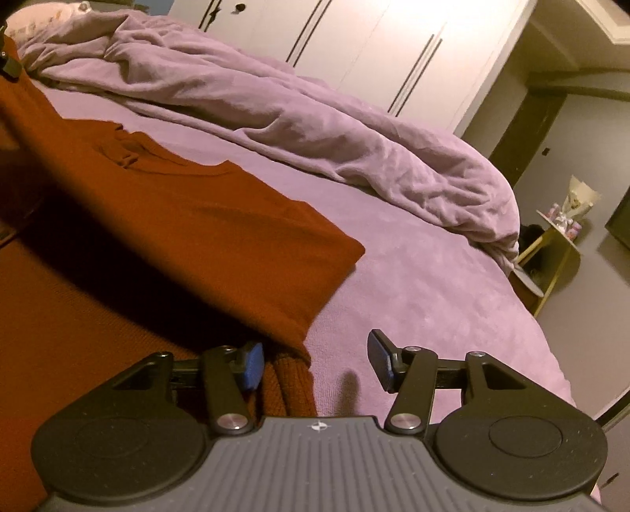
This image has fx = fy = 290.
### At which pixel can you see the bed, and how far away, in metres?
414,284, 0.296 m

